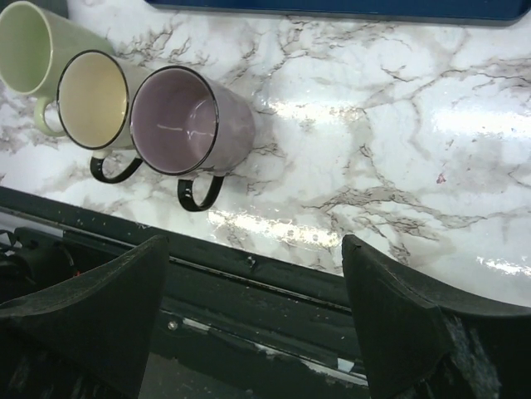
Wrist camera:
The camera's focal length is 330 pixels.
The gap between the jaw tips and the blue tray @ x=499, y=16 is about 27.1 cm.
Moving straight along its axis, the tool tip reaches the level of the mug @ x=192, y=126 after 20.8 cm.
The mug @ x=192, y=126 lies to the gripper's left.
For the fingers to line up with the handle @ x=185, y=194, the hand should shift 6.4 cm to the left.
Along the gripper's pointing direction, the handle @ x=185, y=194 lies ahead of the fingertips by 10.5 cm.
